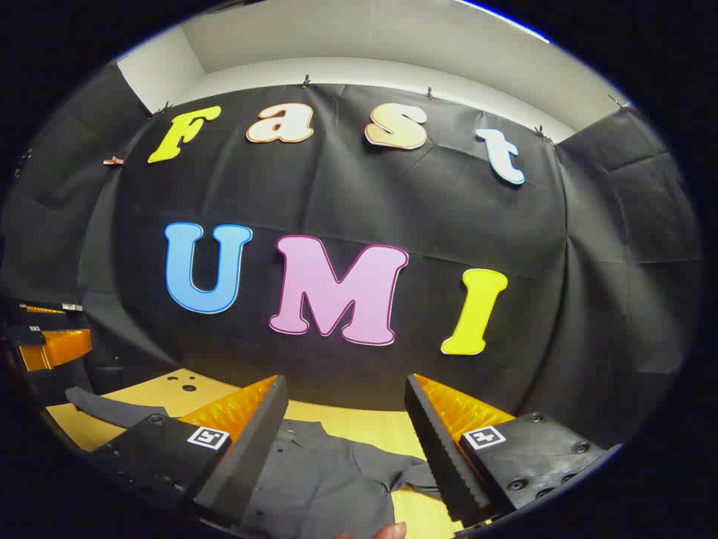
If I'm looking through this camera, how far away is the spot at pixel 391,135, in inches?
Approximately 26.8 inches
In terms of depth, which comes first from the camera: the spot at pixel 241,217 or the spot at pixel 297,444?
The spot at pixel 297,444
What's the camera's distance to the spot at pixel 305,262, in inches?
Approximately 25.2 inches
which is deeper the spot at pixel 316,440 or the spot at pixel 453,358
The spot at pixel 453,358
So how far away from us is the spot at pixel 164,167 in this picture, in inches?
Approximately 23.1 inches
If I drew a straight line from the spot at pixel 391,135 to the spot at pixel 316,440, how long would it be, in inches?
Approximately 41.8 inches
